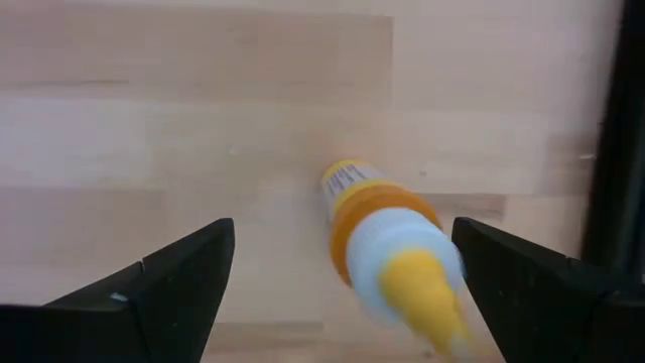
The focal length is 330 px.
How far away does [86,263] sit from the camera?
0.175 meters

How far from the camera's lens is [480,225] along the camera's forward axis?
0.332 ft

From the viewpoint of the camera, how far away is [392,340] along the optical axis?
19.3 cm

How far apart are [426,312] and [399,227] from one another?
0.071 feet

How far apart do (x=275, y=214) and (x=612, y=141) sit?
18.8 cm

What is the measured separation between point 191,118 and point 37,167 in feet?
0.272

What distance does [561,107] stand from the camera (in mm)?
175

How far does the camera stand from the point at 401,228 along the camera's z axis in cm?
8.1

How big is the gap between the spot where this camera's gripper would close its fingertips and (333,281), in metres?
0.085

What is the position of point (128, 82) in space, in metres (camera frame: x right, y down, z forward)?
(-0.095, -0.048, 0.160)

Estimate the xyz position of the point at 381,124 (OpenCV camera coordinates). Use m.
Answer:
(0.031, -0.029, 0.171)

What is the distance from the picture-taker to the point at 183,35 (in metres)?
0.158

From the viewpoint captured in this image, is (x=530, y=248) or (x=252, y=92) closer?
(x=530, y=248)

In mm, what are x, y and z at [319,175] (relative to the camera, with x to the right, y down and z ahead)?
(-1, -2, 174)

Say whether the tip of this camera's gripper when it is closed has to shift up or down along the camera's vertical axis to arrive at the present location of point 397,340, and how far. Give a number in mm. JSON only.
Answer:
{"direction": "down", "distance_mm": 77}

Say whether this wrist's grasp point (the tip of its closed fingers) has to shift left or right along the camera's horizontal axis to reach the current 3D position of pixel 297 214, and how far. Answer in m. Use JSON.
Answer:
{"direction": "left", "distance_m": 0.023}

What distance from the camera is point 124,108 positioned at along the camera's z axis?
16.2cm

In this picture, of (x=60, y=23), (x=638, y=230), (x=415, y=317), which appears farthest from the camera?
(x=638, y=230)

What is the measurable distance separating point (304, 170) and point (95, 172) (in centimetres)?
10.8

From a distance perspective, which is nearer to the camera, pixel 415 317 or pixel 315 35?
pixel 415 317

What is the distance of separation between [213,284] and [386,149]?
0.115 meters

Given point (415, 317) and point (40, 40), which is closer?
point (415, 317)

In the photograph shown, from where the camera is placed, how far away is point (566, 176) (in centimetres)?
18.2

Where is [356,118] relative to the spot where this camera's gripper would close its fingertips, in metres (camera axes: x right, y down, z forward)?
(0.007, -0.050, 0.060)

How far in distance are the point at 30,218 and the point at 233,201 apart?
105 mm

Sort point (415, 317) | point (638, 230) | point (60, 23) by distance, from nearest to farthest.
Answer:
point (415, 317)
point (60, 23)
point (638, 230)

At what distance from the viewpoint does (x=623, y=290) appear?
63 mm
